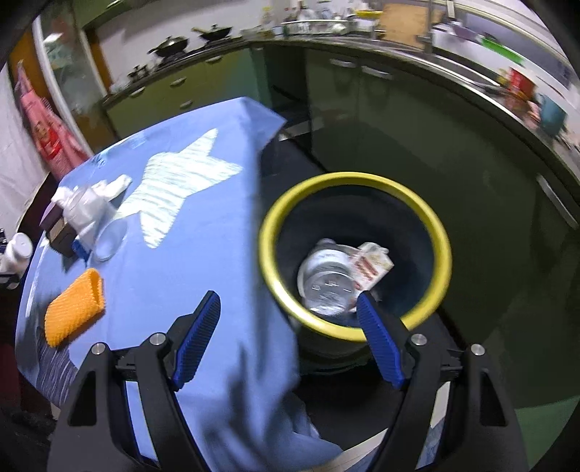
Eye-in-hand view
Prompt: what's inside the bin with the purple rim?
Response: the rim is yellow, not purple; there's clear plastic and a printed packet inside

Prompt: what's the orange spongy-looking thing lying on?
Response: a table with a blue covering

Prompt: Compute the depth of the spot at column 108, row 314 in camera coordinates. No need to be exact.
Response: 0.17m.

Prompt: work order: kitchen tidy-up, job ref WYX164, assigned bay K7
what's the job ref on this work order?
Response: WYX164

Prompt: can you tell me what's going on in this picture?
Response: a black two-fingered gripper is in a kitchen with dark green cabinets, near a round bin with some rubbish in it and a table with a few loose items on top.

